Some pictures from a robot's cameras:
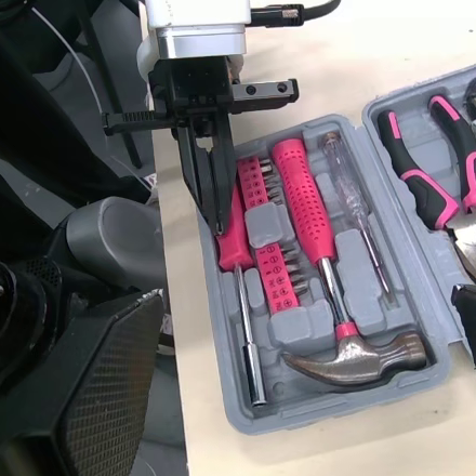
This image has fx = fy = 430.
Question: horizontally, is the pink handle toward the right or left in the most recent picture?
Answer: Right

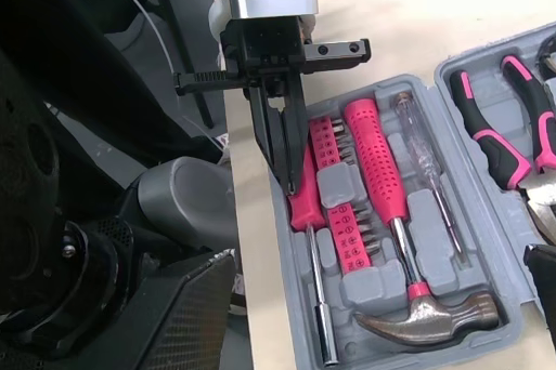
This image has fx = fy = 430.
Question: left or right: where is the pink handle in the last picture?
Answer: Right

